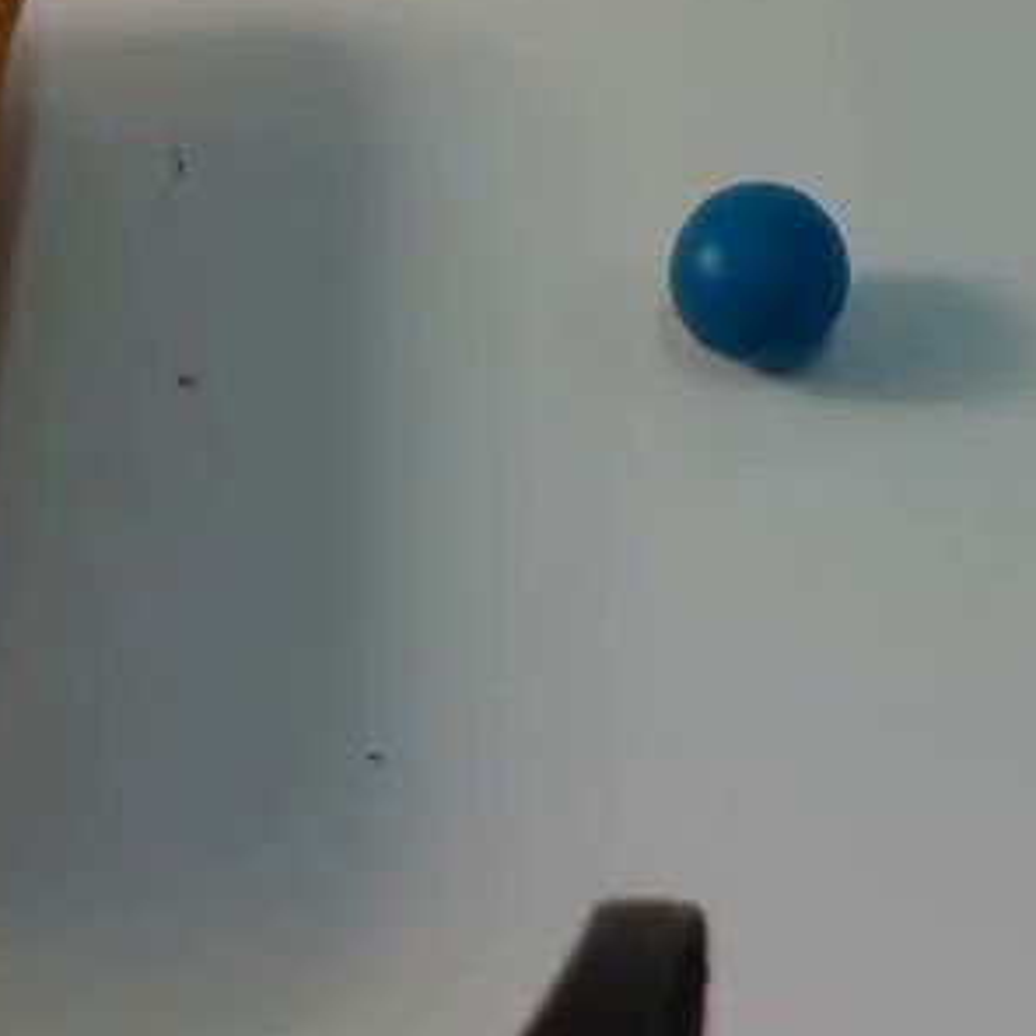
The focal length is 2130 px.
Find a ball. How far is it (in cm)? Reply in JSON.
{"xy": [757, 271], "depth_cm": 46.7}
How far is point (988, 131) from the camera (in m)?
0.548
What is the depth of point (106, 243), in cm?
51.7
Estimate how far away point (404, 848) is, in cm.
41.4
